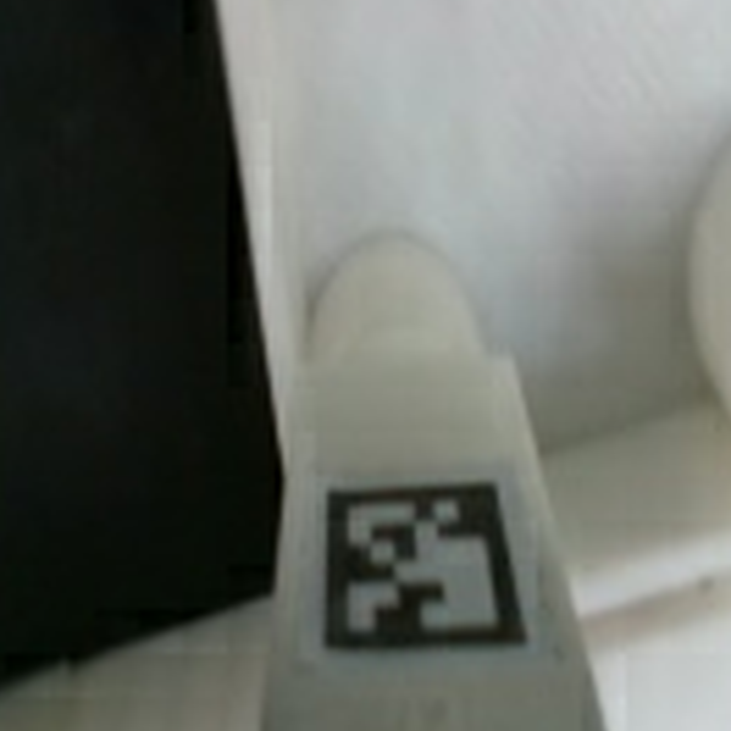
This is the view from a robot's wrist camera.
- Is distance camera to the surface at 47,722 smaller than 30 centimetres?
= Yep
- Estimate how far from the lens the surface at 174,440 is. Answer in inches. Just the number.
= 6.2
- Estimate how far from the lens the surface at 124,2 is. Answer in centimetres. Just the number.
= 14.1
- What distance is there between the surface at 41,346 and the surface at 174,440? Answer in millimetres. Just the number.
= 24
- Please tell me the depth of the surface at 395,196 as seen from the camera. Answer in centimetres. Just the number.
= 14.7
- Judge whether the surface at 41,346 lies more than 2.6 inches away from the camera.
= Yep
